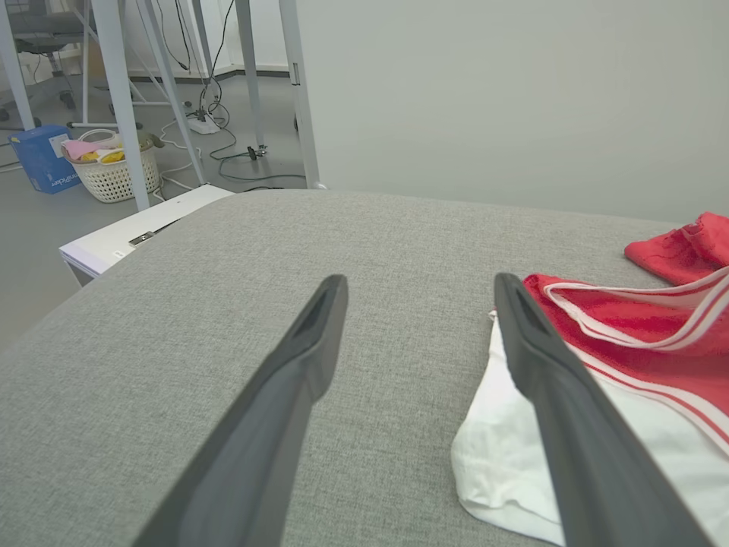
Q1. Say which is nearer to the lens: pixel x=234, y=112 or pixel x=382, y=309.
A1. pixel x=382, y=309

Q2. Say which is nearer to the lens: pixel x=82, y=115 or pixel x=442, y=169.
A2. pixel x=442, y=169

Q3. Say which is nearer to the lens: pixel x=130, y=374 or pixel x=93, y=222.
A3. pixel x=130, y=374

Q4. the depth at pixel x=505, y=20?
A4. about 46.7 cm

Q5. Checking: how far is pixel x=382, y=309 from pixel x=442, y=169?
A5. about 43.7 cm

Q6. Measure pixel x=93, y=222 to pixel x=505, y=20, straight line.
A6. about 125.2 cm

